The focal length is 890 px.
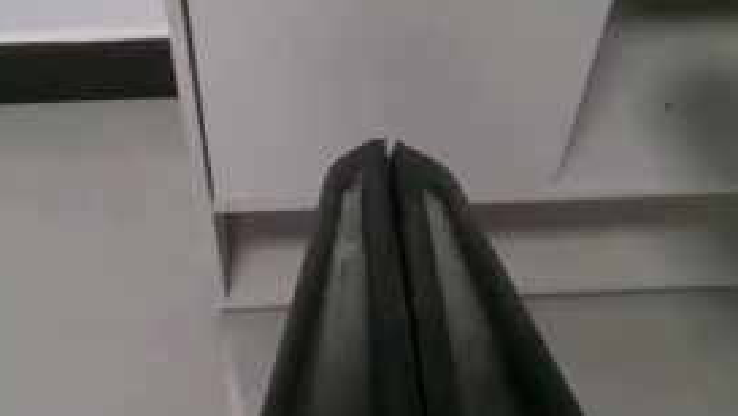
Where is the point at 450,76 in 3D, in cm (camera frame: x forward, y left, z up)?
(47.5, -4.1, 7.0)

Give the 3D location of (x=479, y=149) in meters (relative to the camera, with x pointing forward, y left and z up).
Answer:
(0.524, -0.063, 0.034)

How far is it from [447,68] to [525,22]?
0.152ft

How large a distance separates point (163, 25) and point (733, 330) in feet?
1.60

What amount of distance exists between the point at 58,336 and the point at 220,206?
6.95 inches

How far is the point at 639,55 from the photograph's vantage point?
0.63m

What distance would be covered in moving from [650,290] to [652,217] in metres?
0.06

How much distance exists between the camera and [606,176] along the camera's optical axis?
22.48 inches

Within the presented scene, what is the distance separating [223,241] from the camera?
0.58 m

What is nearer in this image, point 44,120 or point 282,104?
point 282,104

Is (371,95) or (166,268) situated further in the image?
(166,268)

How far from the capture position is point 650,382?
63.2cm

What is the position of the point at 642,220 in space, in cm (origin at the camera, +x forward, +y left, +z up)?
(69.3, -20.7, -0.9)

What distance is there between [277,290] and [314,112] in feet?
0.61

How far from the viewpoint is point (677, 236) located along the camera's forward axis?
69.0 cm

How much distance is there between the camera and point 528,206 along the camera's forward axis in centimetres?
68.6

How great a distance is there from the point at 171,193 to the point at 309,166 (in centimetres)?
20.8

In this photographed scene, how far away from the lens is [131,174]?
2.267 feet

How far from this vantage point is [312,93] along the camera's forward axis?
472 mm

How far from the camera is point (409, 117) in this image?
0.49 metres
